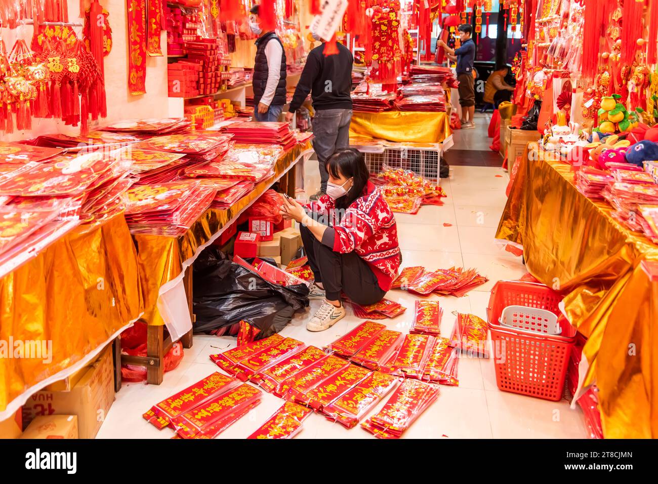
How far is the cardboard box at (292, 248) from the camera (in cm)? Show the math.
Opposite edges: (288, 227), (288, 264)
Actual size ≈ 24.4 cm
Size in pixels = 264 − 227 = 37 px
Focal length ≈ 610 px
Depth = focal length × actual size ÷ size in pixels = 610 × 24.4 ÷ 37 = 402.3 cm
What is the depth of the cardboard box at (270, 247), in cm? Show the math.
Opposite edges: (258, 248), (280, 248)
Actual size ≈ 14.4 cm
Size in pixels = 280 − 258 = 22 px
Depth = focal length × actual size ÷ size in pixels = 610 × 14.4 ÷ 22 = 399.3 cm
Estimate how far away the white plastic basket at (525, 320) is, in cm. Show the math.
Opposite edges: (498, 318), (561, 329)
Actual size ≈ 29.3 cm
Size in pixels = √((561 − 498)² + (329 − 318)²) = 64 px
Depth = focal length × actual size ÷ size in pixels = 610 × 29.3 ÷ 64 = 279.3 cm
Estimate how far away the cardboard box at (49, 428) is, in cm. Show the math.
Opposite edges: (23, 431), (78, 431)
Actual size ≈ 17.8 cm
Size in pixels = 78 − 23 = 55 px
Depth = focal length × actual size ÷ size in pixels = 610 × 17.8 ÷ 55 = 197.4 cm
